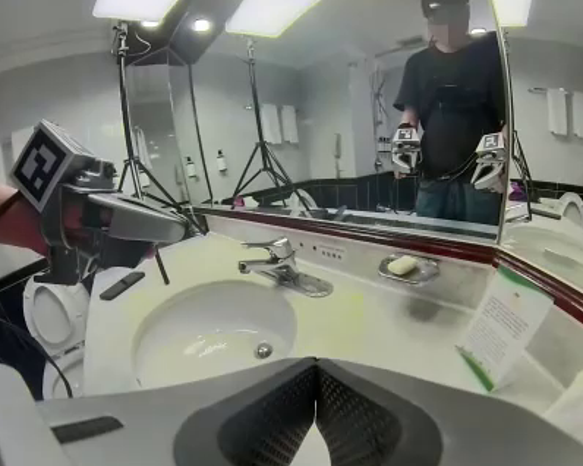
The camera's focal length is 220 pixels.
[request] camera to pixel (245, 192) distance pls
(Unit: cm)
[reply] 189.8 cm
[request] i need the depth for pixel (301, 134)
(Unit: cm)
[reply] 222.7 cm
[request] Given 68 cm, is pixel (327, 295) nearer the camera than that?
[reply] Yes
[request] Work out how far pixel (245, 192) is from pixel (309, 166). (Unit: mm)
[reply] 843 mm
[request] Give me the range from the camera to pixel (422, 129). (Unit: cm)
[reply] 82.8 cm
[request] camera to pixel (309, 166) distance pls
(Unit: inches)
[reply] 92.8 in
